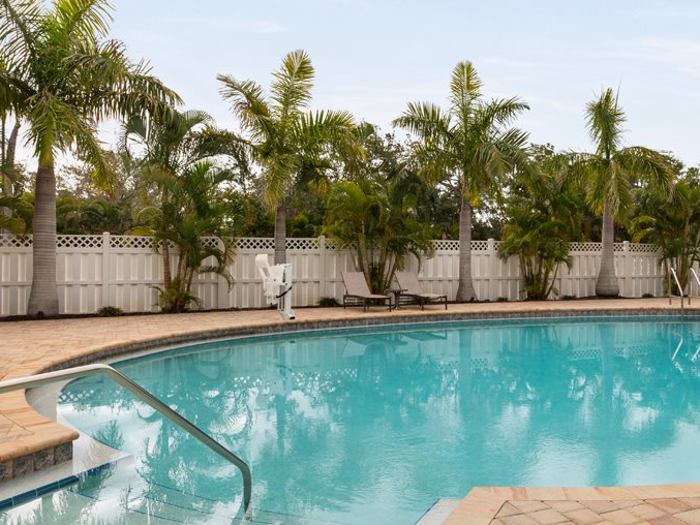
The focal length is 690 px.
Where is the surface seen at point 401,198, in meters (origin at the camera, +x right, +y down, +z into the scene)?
(1.19, -1.41, 15.31)

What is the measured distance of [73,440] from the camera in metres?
4.88

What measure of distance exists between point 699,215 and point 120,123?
14.4 meters

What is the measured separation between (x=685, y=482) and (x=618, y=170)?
12.9 m

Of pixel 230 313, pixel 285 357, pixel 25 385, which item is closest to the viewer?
pixel 25 385

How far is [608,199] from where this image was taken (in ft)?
53.2

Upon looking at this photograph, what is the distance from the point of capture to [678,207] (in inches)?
682

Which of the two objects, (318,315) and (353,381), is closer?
(353,381)

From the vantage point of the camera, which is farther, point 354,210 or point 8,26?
point 354,210

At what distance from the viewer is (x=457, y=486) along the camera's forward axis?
439cm

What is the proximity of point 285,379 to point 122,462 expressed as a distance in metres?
3.39

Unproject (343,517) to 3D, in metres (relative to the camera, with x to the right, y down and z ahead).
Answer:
(-0.02, 1.42, 3.91)

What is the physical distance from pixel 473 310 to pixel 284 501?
10403 millimetres

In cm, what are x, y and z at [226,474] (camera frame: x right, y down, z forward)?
(-78, 140, 471)

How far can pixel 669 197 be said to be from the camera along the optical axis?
16.4 meters

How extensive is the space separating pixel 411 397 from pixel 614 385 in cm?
241

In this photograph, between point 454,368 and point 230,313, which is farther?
point 230,313

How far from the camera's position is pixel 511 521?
3008 mm

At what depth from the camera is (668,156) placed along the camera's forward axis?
16675 mm

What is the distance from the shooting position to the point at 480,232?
22720 mm

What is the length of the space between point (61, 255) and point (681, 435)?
38.3ft

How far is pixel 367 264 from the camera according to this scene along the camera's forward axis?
15548 mm

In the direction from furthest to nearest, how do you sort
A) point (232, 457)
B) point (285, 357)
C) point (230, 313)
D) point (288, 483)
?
point (230, 313), point (285, 357), point (288, 483), point (232, 457)
